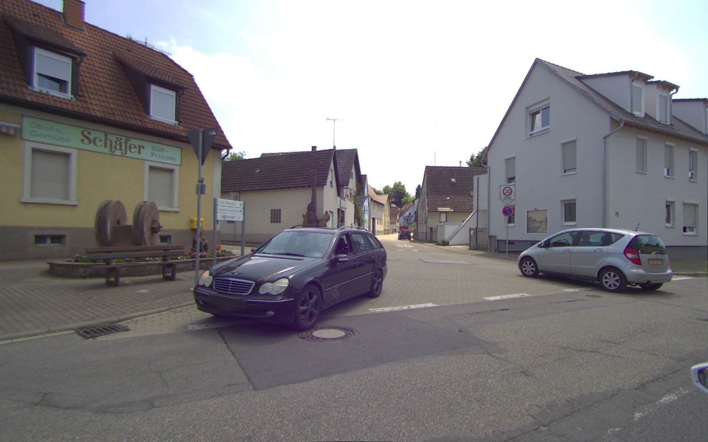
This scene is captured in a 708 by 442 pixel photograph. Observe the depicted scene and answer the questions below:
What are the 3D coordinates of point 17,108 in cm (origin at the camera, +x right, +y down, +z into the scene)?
(-1040, -342, 1115)

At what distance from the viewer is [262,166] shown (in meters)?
28.7

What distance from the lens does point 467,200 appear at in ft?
144

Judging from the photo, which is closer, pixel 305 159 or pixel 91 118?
pixel 91 118

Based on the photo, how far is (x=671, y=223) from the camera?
20.0 meters

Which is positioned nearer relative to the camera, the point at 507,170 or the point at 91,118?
the point at 91,118

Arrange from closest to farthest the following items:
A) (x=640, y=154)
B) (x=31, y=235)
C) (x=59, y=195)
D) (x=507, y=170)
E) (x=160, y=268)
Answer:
1. (x=160, y=268)
2. (x=31, y=235)
3. (x=59, y=195)
4. (x=640, y=154)
5. (x=507, y=170)

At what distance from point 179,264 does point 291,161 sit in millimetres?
18489

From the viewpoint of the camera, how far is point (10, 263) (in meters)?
9.87

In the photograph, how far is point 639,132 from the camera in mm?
18658

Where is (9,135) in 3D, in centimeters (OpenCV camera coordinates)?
(-1052, -256, 1099)

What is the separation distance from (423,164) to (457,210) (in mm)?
7982

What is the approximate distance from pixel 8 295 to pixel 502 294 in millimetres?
9394

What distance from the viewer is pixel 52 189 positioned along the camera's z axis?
12.0 metres

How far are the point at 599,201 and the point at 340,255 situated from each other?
16.9 meters

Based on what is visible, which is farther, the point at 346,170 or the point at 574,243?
the point at 346,170

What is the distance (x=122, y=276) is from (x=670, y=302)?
11.9 meters

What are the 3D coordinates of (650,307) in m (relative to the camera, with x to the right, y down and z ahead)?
(5.62, 1.53, 6.96)

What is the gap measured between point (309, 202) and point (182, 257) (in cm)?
1396

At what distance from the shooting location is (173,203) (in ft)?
49.1

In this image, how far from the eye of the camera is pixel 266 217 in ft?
86.9

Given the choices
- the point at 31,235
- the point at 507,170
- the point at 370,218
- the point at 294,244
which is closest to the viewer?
the point at 294,244

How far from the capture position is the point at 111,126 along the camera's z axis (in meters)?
13.1
